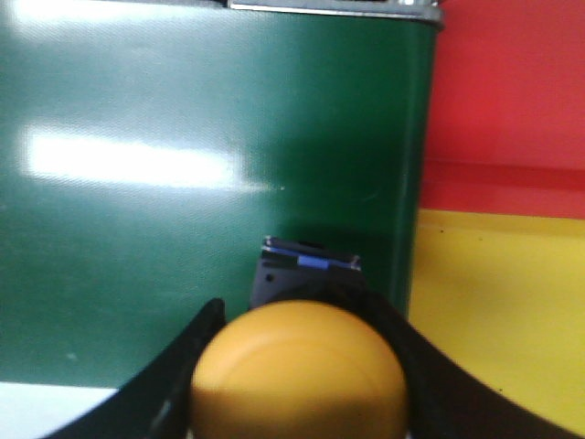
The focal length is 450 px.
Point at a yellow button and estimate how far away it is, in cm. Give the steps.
Location: (297, 369)
Edges: (196, 369), (401, 369)
Span in the image = 401 - 196 = 205 px
True span ≈ 3.6 cm
Distance from the camera = focal length × true span / span in the image = 450 × 3.6 / 205 = 7.9 cm
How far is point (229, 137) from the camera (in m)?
0.170
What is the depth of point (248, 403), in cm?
7.9
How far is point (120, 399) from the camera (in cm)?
7.2
